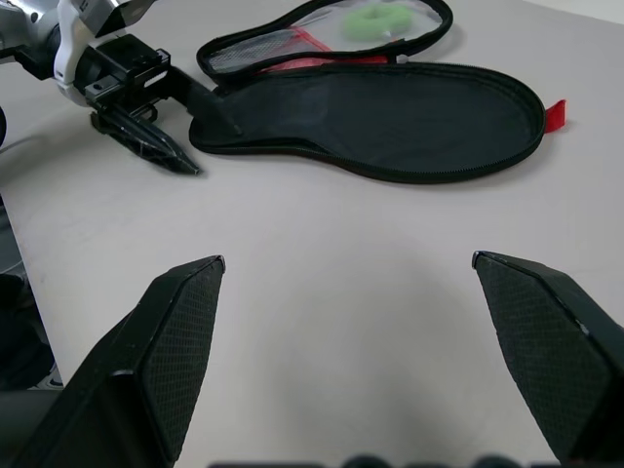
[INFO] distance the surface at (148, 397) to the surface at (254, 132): 266 millimeters
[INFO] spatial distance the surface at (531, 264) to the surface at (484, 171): 180 millimeters
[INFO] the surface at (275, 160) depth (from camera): 294 millimeters
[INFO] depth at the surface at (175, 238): 248 millimeters
